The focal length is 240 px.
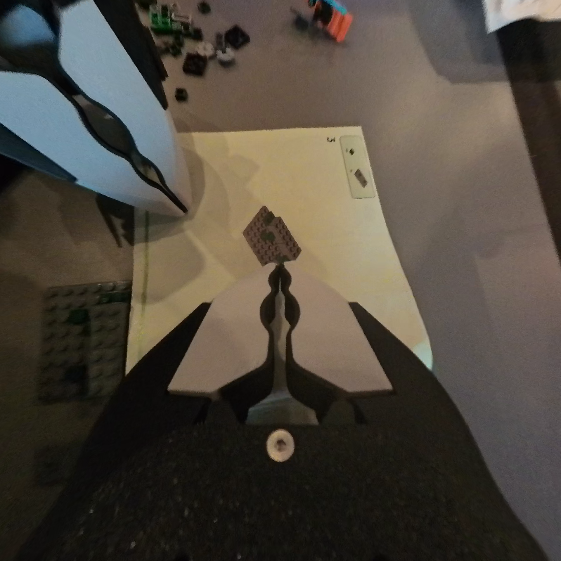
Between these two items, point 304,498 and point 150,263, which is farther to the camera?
point 150,263

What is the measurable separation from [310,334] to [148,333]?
0.103 metres

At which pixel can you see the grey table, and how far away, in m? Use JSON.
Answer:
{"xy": [455, 152], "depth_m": 0.197}

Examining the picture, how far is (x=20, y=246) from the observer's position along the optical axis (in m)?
0.149

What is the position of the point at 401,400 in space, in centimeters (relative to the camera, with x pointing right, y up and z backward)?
(3.2, -3.1, -6.2)

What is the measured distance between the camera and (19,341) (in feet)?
0.452

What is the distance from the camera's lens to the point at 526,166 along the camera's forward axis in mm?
200

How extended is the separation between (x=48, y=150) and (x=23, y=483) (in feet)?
0.554

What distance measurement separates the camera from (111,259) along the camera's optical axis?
0.153 meters

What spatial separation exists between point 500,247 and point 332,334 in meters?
0.186

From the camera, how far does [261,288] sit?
104 mm

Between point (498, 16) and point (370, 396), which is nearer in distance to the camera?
point (370, 396)

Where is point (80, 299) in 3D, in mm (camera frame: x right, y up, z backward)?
(-121, -12, -143)

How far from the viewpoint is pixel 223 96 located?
188 millimetres

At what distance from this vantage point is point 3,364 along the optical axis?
0.442 ft

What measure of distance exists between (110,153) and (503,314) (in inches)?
10.45

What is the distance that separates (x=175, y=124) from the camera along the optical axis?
7.04 inches

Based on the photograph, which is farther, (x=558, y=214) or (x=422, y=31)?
(x=422, y=31)
